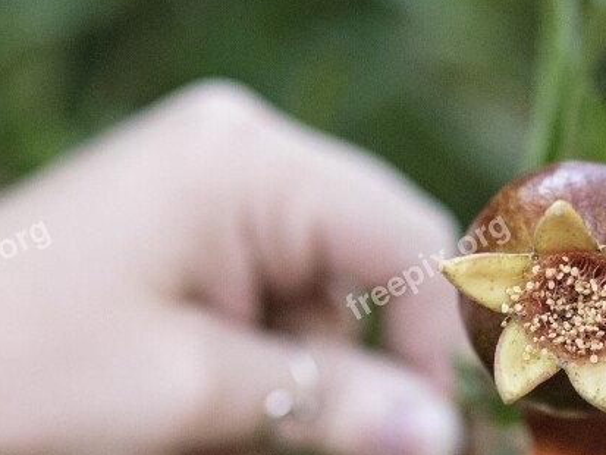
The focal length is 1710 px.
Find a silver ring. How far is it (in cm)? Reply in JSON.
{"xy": [297, 397], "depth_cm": 40.7}
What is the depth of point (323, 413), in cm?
40.9
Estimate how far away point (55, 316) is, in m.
0.39
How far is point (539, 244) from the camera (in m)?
0.25
